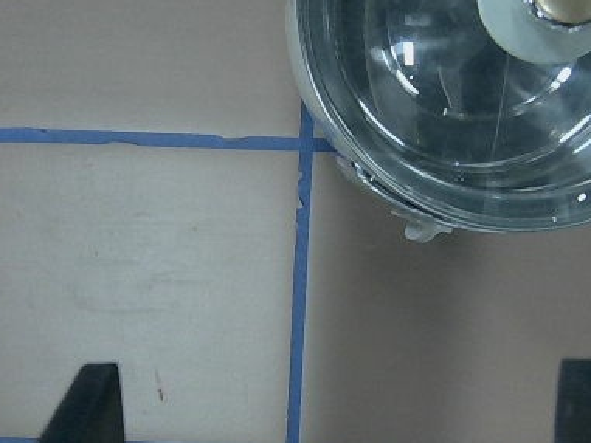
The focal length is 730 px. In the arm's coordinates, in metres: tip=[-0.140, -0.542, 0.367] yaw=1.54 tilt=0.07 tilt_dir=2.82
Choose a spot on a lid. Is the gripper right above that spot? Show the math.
Lid: pixel (532, 10)
Spot straight below the gripper: (303, 188)
Error right in the image ≈ 0.096 m
Error up in the image ≈ 0.099 m
Image right, in the arm's axes = (cos(yaw), sin(yaw)) = (cos(1.54), sin(1.54)) = (0.031, 1.000)
Image up, in the arm's axes = (-sin(yaw), cos(yaw)) = (-1.000, 0.031)
Move = error right × image right + error up × image up = 0.096 × (0.031, 1.000) + 0.099 × (-1.000, 0.031) = (-0.096, 0.099) m
Target = tip + move = (-0.140, -0.542) + (-0.096, 0.099) = (-0.236, -0.443) m
Length of the move = √((-0.096)² + 0.099²) = 0.138 m
Lined up (within 0.02 m)? 0.138 ≥ 0.02, so no
